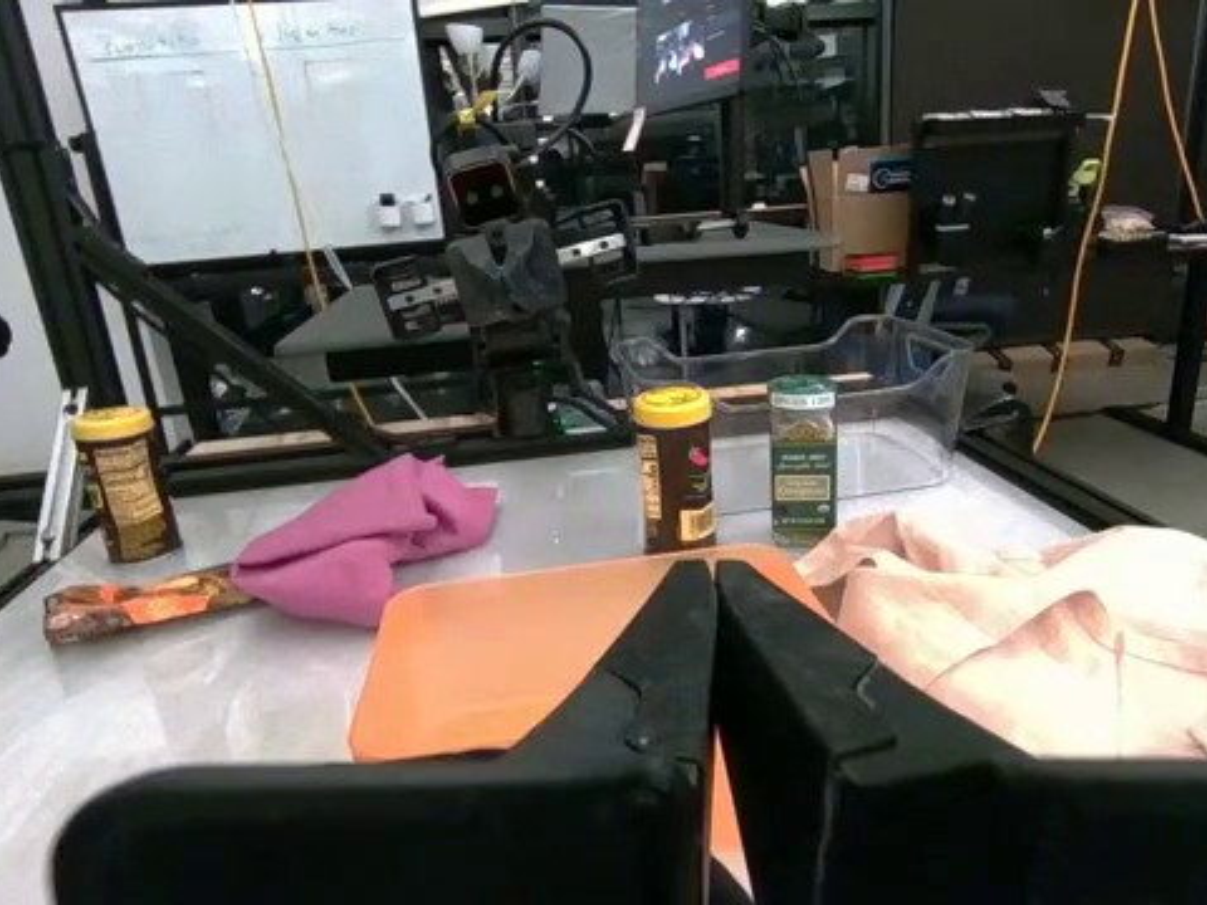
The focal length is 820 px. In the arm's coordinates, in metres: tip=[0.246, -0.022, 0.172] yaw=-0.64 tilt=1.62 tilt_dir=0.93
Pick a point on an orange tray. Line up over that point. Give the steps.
Orange tray: pixel (489, 644)
Going straight down, the gripper lands: below the image
Error right in the image ≈ -0.091 m
Error up in the image ≈ 0.241 m
Image right, in the arm's axes = (cos(yaw), sin(yaw)) = (cos(-0.64), sin(-0.64)) = (0.802, -0.597)
Image up, in the arm's axes = (-sin(yaw), cos(yaw)) = (0.597, 0.802)
Move = error right · image right + error up · image up = -0.091 · (0.802, -0.597) + 0.241 · (0.597, 0.802) = (0.071, 0.248) m
Target = tip + move = (0.246, -0.022) + (0.071, 0.248) = (0.317, 0.226) m
Length of the move = √(0.071² + 0.248²) = 0.258 m
Already lined up (within 0.02 m)? 0.258 ≥ 0.02, so no
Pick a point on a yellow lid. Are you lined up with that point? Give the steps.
Yellow lid: pixel (672, 405)
Going straight down, the gripper lands: below the image
Error right in the image ≈ 0.003 m
Error up in the image ≈ 0.390 m
Image right, in the arm's axes = (cos(yaw), sin(yaw)) = (cos(-0.64), sin(-0.64)) = (0.802, -0.597)
Image up, in the arm's axes = (-sin(yaw), cos(yaw)) = (0.597, 0.802)
Move = error right · image right + error up · image up = 0.003 · (0.802, -0.597) + 0.390 · (0.597, 0.802) = (0.235, 0.311) m
Target = tip + move = (0.246, -0.022) + (0.235, 0.311) = (0.481, 0.289) m
Length of the move = √(0.235² + 0.311²) = 0.390 m
Lined up (within 0.02 m)? 0.390 ≥ 0.02, so no
